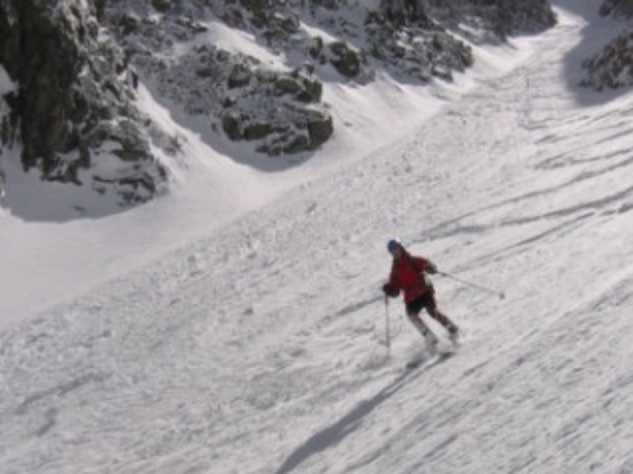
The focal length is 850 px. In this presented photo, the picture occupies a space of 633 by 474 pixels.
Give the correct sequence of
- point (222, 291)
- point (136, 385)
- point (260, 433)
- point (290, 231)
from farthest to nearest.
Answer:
point (290, 231)
point (222, 291)
point (136, 385)
point (260, 433)

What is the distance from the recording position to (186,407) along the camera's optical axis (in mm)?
10240

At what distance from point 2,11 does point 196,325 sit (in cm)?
1527

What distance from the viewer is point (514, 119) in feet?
101

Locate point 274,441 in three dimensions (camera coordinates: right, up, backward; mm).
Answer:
(-428, -2080, -8508)

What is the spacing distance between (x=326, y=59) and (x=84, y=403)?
29.8 m

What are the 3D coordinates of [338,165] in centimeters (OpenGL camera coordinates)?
(77, 251, -3048)

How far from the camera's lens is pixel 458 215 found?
17658mm

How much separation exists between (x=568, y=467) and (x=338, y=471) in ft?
7.53

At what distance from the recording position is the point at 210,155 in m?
28.3

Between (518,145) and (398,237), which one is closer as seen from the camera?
(398,237)

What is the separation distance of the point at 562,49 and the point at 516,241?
149ft

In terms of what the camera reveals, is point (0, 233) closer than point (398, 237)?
No

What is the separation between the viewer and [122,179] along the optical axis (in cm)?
2474

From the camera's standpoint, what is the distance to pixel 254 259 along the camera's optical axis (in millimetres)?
18056

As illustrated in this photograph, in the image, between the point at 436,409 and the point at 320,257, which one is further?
the point at 320,257

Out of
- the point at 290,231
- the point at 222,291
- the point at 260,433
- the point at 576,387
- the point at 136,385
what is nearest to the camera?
the point at 576,387

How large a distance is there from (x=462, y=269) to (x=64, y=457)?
6768 millimetres

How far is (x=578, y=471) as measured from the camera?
5.33 meters

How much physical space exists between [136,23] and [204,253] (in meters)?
16.2

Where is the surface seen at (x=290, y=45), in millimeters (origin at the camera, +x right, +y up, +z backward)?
(-1164, 8372, -38330)

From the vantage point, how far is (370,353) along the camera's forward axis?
1055 centimetres

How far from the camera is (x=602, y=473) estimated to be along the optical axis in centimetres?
516
